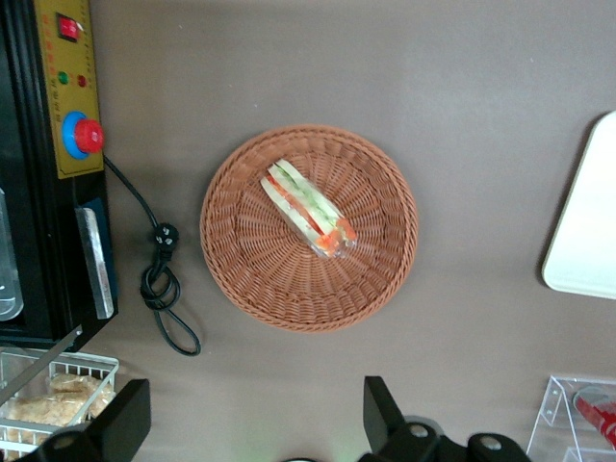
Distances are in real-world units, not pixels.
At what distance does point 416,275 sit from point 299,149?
26.3 cm

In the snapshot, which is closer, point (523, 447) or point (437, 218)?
point (437, 218)

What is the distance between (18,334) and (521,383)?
747 mm

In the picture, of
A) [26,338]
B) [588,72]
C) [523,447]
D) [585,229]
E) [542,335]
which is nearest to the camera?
[26,338]

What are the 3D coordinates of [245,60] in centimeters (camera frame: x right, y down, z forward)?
(-8.7, -23.5, 49.9)

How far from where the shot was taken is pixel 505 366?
24.47 inches

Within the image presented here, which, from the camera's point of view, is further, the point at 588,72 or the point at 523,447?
the point at 523,447

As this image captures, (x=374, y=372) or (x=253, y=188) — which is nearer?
(x=253, y=188)

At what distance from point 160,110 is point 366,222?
33.1 cm

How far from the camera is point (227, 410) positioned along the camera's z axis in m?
0.66

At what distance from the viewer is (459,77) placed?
0.50 m

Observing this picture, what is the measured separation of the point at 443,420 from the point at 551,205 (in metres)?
0.40

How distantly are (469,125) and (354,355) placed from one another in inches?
15.64

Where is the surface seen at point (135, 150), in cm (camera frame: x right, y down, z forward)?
(-25.3, -12.3, 53.6)

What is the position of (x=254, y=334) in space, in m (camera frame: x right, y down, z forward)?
(-0.093, 0.163, 0.616)

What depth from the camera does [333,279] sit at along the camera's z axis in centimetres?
56.9

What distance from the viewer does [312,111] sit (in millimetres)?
515

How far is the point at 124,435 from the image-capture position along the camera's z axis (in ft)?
0.39

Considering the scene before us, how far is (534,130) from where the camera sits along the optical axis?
51.5 centimetres

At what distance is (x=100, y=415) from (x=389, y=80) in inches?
19.68

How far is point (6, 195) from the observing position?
1.315 feet

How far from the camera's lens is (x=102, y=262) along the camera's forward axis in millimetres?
481

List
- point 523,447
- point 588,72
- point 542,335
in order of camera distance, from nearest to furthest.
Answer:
point 588,72 → point 542,335 → point 523,447
